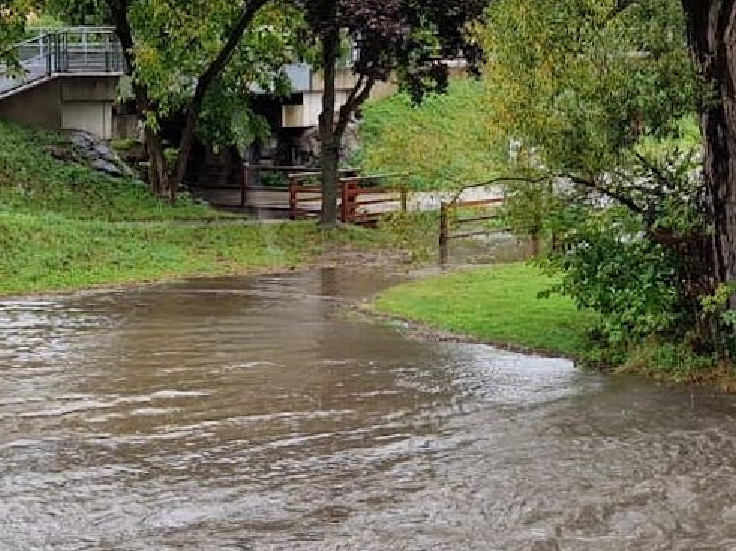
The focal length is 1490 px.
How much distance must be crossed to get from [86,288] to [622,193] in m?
10.9

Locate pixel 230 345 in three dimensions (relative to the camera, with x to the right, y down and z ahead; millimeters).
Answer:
(-1627, 860, 18374)

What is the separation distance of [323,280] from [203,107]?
8.89 metres

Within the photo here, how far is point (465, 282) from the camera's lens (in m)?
23.3

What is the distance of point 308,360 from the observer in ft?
56.5

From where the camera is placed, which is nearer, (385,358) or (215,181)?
(385,358)

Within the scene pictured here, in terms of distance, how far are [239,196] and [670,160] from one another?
770 inches

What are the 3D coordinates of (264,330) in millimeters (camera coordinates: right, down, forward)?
(-1296, 723, 19577)

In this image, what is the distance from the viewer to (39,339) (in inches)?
752

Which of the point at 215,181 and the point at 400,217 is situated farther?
the point at 215,181

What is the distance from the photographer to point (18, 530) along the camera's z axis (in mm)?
10465

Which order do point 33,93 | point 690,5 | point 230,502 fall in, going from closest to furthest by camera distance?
1. point 230,502
2. point 690,5
3. point 33,93

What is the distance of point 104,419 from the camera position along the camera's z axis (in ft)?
46.4

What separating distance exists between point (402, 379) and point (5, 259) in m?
10.8

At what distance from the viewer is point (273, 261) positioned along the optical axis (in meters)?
27.3

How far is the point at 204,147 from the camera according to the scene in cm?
3599

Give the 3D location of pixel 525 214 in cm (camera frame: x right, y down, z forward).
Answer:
(170, -65, 1603)

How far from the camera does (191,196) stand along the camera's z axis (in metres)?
33.1

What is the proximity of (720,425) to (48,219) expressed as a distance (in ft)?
55.4

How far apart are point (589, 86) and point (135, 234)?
14167mm

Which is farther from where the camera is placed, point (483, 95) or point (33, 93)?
point (33, 93)

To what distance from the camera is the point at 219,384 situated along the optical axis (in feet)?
52.1

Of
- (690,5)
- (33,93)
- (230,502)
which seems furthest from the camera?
(33,93)
